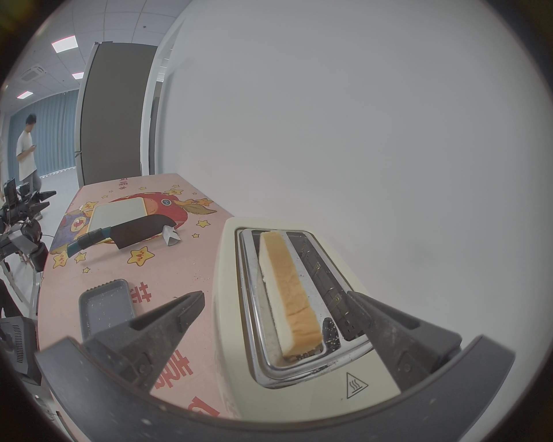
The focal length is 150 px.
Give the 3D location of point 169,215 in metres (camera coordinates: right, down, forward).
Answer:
(-0.335, -0.018, 0.408)

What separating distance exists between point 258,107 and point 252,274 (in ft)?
1.35

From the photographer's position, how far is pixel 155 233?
0.31m

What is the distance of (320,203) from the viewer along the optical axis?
0.29m

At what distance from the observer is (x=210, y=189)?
0.55 metres

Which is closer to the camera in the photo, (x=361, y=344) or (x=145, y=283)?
(x=361, y=344)

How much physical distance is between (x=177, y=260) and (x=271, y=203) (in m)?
0.26

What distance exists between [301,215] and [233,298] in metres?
0.26

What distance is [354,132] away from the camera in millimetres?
223

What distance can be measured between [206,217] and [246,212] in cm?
13.7

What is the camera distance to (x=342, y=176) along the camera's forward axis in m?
0.26

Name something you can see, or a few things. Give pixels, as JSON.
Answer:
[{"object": "bread", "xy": [288, 288]}, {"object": "toaster", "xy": [300, 397]}]

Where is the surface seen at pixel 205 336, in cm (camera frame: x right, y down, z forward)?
(-10.0, 16.5, 16.7)

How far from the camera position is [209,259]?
0.991 ft

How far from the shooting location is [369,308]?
71mm

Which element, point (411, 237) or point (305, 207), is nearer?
point (411, 237)

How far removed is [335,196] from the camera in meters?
0.27
